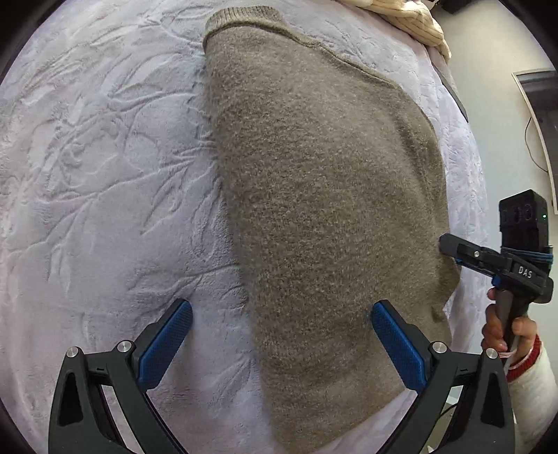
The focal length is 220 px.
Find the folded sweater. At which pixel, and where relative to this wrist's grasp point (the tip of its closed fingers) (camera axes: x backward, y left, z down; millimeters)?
(324,196), offset (32, -22, -53)

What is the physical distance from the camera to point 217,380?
0.341 ft

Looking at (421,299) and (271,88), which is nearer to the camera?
(271,88)

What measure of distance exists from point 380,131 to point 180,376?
7.86 inches

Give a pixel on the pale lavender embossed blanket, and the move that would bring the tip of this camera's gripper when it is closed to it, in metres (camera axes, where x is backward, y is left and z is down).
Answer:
[105, 175], offset (0.042, 0.097, -0.069)

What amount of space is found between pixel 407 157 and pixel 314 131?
89 mm

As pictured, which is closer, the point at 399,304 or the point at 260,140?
the point at 260,140

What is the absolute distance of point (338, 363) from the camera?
4.28 inches

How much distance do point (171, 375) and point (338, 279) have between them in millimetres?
108

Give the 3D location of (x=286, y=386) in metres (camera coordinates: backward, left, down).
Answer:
(-0.101, -0.005, 0.086)

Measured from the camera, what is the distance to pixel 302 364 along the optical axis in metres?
0.10

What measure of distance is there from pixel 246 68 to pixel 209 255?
103 millimetres

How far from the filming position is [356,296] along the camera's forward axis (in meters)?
0.11

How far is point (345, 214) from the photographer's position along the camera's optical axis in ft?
0.34

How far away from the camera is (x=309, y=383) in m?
0.10

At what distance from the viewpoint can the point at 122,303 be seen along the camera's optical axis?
0.09 meters

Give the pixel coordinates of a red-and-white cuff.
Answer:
(528,361)

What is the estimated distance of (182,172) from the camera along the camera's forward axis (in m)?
0.11

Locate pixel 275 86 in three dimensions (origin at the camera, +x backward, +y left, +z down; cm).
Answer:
(-9.2, 0.1, -7.6)
